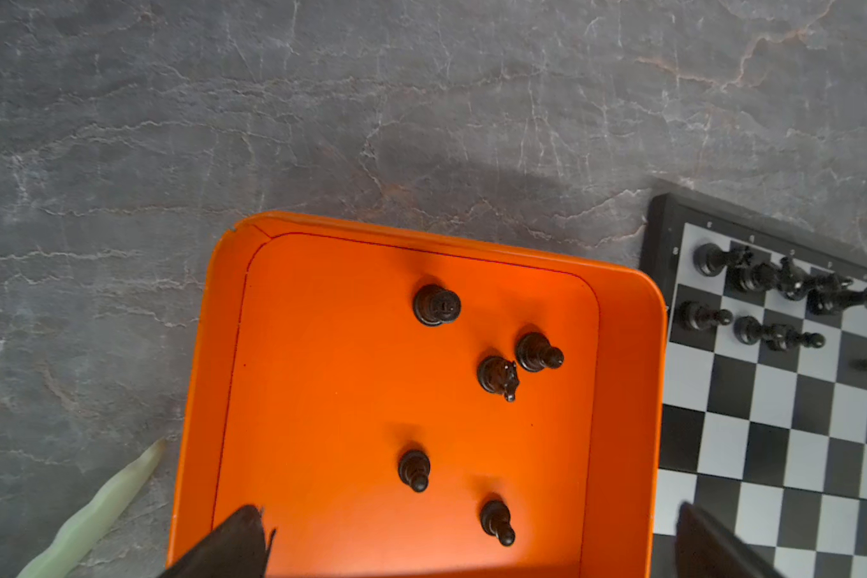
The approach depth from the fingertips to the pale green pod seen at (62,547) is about 0.035 metres.
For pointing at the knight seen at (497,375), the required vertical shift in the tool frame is down.
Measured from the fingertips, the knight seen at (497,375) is 0.112 metres away.
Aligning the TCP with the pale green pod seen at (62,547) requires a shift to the left.
